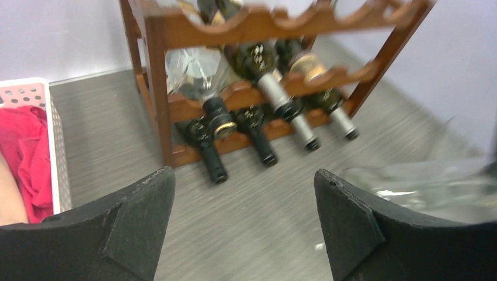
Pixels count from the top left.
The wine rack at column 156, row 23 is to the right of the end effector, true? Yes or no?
No
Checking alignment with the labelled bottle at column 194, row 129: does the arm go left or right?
Left!
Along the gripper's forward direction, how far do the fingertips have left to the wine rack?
14.1 centimeters along the approach axis.
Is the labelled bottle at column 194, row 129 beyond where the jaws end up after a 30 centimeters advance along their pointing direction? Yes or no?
No
